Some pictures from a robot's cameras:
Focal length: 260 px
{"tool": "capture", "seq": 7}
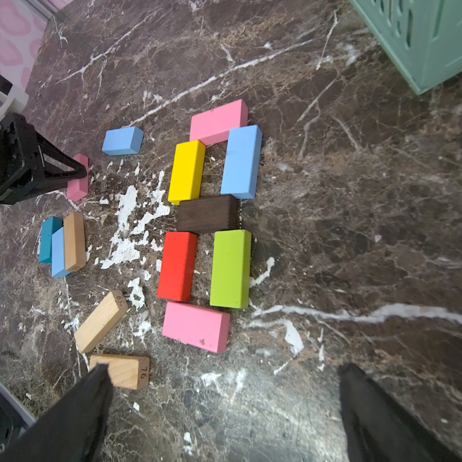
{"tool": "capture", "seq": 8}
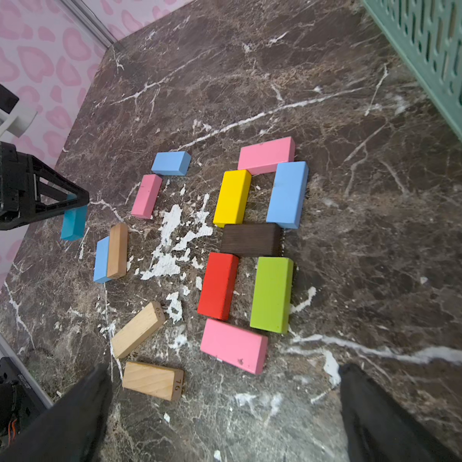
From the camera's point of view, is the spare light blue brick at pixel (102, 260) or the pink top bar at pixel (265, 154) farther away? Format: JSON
{"result": "spare light blue brick"}
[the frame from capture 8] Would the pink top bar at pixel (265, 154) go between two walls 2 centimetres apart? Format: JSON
{"result": false}
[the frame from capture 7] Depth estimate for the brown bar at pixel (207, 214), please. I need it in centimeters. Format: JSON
{"result_cm": 24.1}
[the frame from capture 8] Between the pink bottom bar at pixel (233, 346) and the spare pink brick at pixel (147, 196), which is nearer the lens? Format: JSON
{"result": "pink bottom bar"}
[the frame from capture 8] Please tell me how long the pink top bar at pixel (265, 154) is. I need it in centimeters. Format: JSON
{"result_cm": 6.4}
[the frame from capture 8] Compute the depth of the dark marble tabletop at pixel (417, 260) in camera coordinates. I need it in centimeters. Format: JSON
{"result_cm": 19.2}
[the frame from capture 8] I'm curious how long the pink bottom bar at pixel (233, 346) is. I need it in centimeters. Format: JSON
{"result_cm": 6.2}
